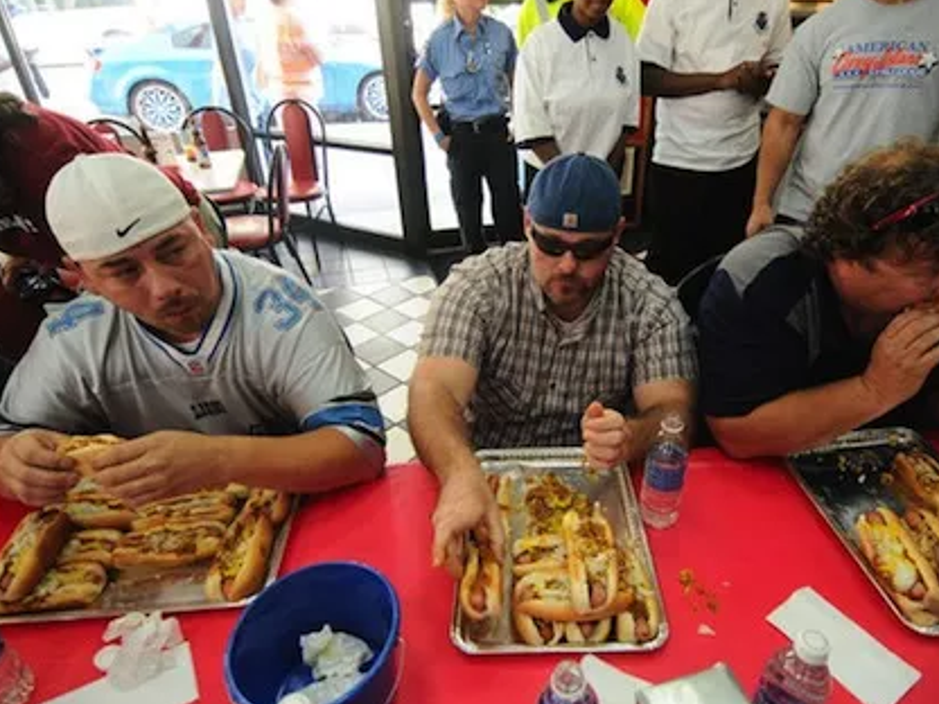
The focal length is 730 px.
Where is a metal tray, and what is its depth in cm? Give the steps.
Position in the image: (612, 508)
Opposite edges: (518, 653), (581, 450)
Span in pixels = sqrt((581 - 518)^2 + (653 - 450)^2) = 213 px
Real span: about 31.7 cm
Depth = focal length * real span / span in pixels = 730 * 31.7 / 213 = 108.6 cm
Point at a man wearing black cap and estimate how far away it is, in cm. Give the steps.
Position in the image: (545, 348)
Opposite edges: (436, 560), (617, 181)
Span in pixels = sqrt((617 - 436)^2 + (560 - 181)^2) = 420 px
Real span: about 73.0 cm
Depth = focal length * real span / span in pixels = 730 * 73.0 / 420 = 126.9 cm
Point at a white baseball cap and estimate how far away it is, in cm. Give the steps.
Position in the image: (111, 204)
Opposite edges: (46, 213), (181, 195)
Span in pixels = sqrt((181 - 46)^2 + (213 - 195)^2) = 136 px
Real span: about 18.4 cm
Depth = focal length * real span / span in pixels = 730 * 18.4 / 136 = 98.8 cm
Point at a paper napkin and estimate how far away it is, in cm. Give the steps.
Position in the image: (849, 650)
Opposite edges: (788, 599), (901, 696)
Span in pixels = sqrt((901 - 788)^2 + (696 - 599)^2) = 149 px
Real span: about 17.3 cm
Depth = focal length * real span / span in pixels = 730 * 17.3 / 149 = 84.8 cm
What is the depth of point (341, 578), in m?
0.83
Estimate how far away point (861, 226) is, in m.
1.05
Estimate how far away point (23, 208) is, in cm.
144.6
